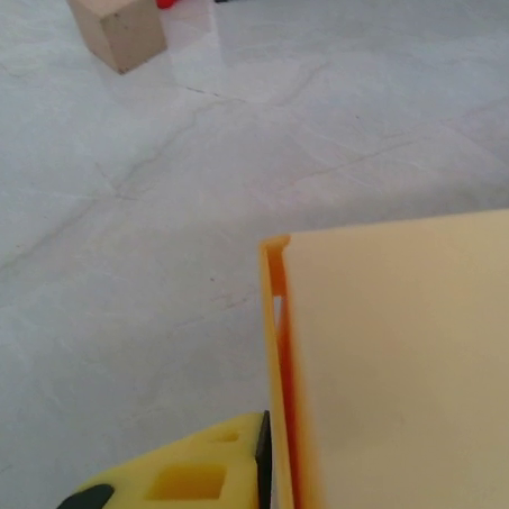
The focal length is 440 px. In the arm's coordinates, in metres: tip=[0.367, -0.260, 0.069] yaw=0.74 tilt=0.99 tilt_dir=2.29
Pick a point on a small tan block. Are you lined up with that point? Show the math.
Small tan block: pixel (120, 30)
Going straight down, the gripper lands at: (285, 466)
Offset right in the image ≈ -0.076 m
Offset up in the image ≈ 0.183 m
Image right, in the arm's axes = (cos(yaw), sin(yaw)) = (cos(0.74), sin(0.74)) = (0.738, 0.674)
Image up, in the arm's axes = (-sin(yaw), cos(yaw)) = (-0.674, 0.738)
Move = offset right · image right + offset up · image up = -0.076 · (0.738, 0.674) + 0.183 · (-0.674, 0.738) = (-0.179, 0.084) m
Target = tip + move = (0.367, -0.260) + (-0.179, 0.084) = (0.188, -0.176) m
Length of the move = √((-0.179)² + 0.084²) = 0.198 m
Lined up (within 0.02 m)? 0.198 ≥ 0.02, so no
